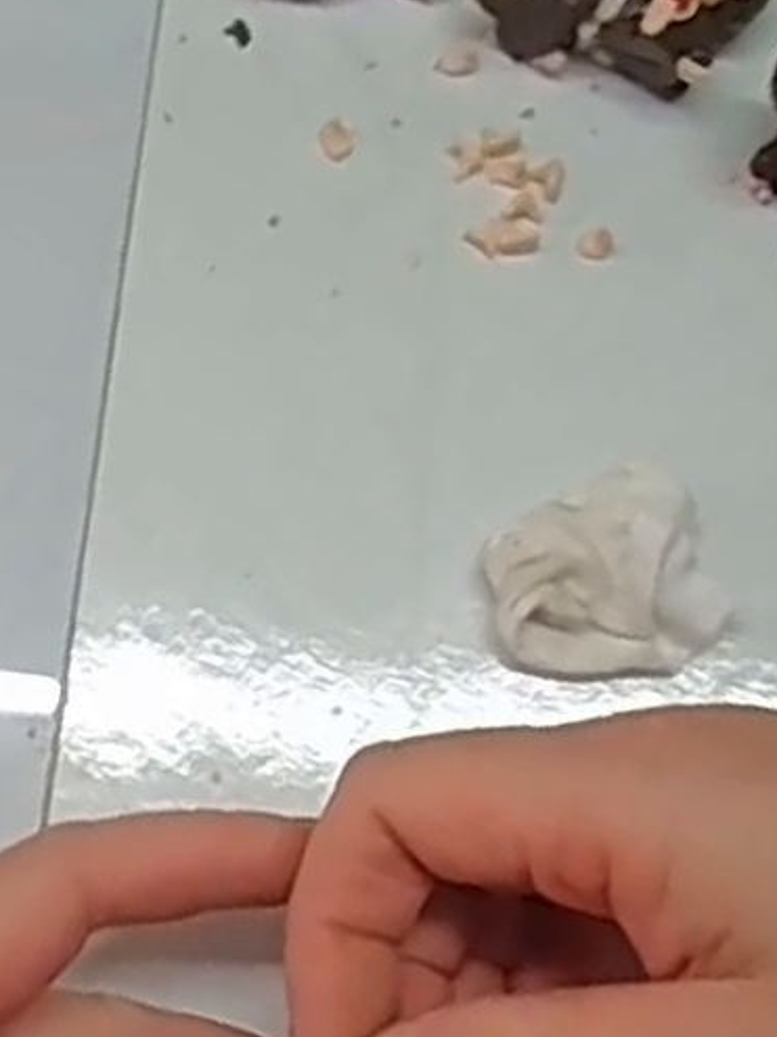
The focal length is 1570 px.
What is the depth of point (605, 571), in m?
0.276
